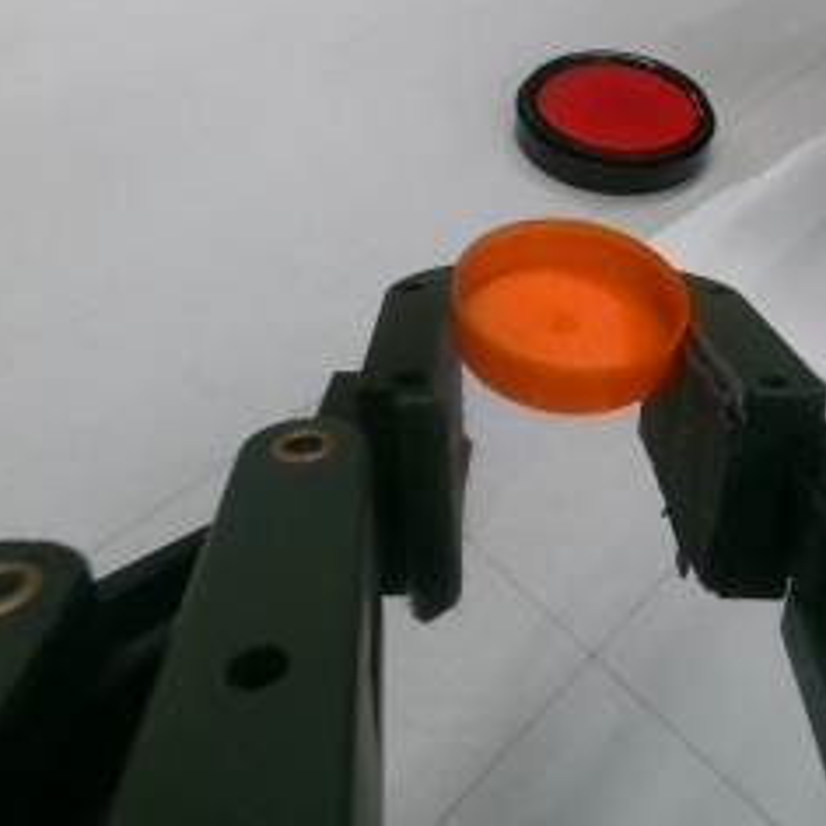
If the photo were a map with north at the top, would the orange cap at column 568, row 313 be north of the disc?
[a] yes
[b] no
b
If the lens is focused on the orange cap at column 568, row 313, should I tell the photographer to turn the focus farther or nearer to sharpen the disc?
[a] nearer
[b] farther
b
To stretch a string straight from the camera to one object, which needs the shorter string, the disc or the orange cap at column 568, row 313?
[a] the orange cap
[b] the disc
a
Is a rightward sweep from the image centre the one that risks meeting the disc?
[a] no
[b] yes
b
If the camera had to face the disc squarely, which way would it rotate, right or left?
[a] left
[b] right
b
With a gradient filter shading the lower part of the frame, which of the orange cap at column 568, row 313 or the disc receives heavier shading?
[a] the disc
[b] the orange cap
b
